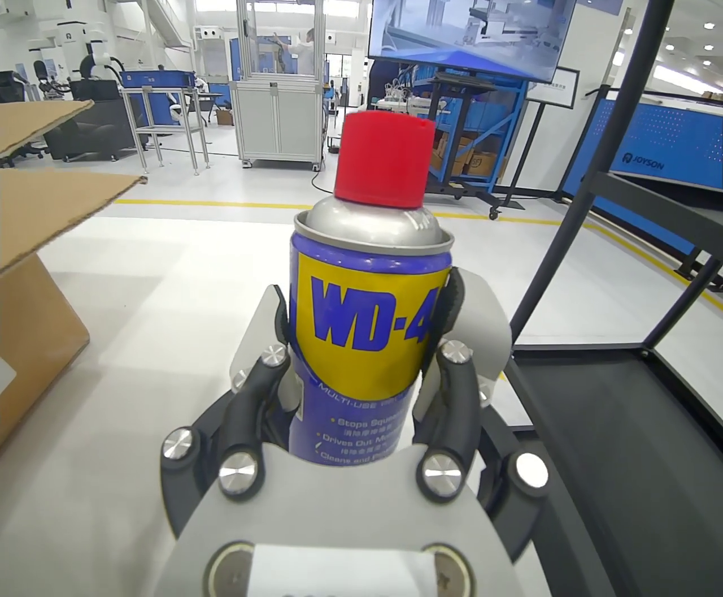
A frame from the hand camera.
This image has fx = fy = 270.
Tell me the distance from the viewpoint to the blue-and-yellow spray can at column 369, row 316.
(A) 3.5 inches
(B) 2.4 inches
(C) 1.7 inches
(D) 4.9 inches
A

Is the spot at pixel column 543, row 132 in excess of 200 inches from the lens?
(A) Yes
(B) No
B

What's the range from the camera to the spot at pixel column 217, row 14?
(A) 70.7 inches
(B) 154.1 inches
(C) 335.8 inches
B

